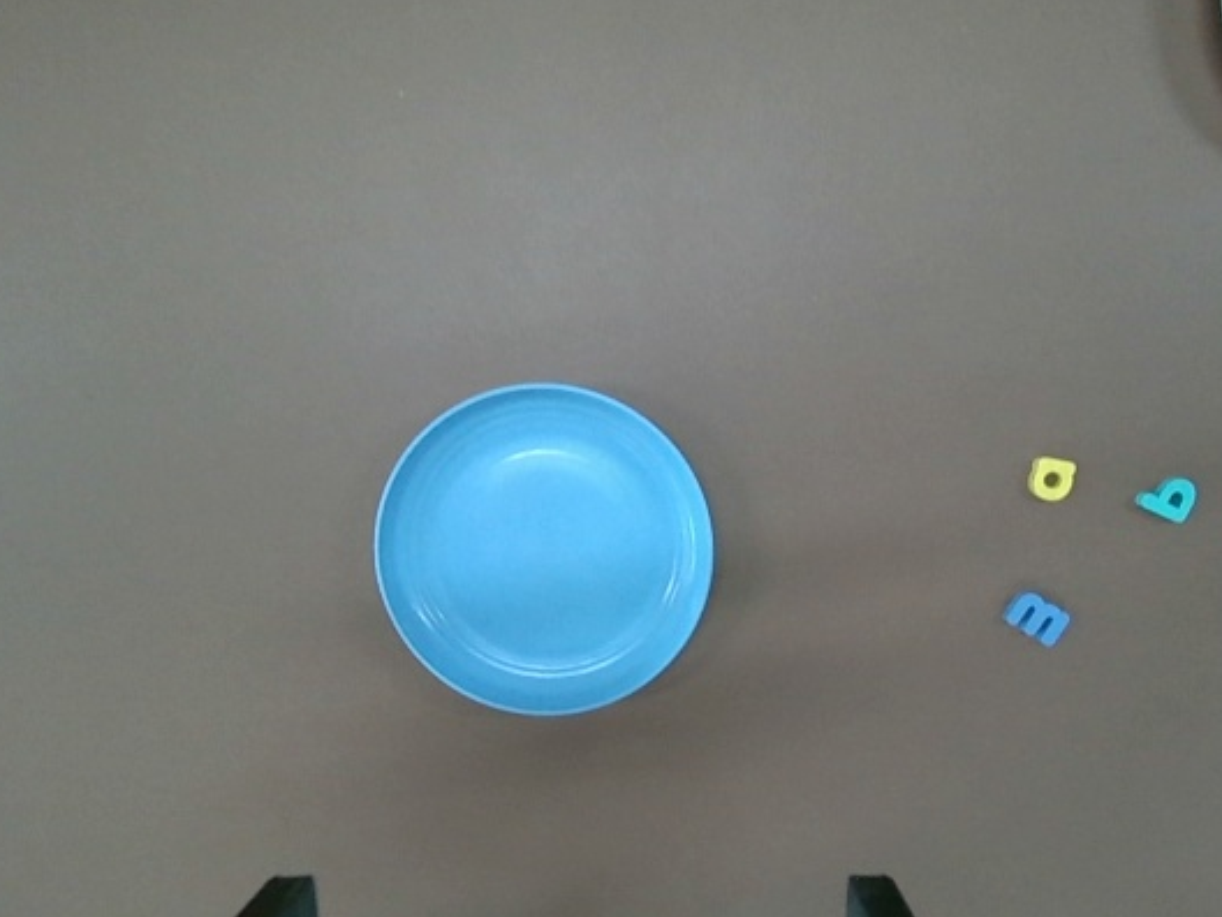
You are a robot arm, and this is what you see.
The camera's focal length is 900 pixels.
**Question:** The blue plate less wide than 3 in? Reply YES or NO.
**Answer:** NO

**Question:** In this picture, how far from the camera is the blue plate? In inches, please. Leave out the unit.
**Answer:** 21.4

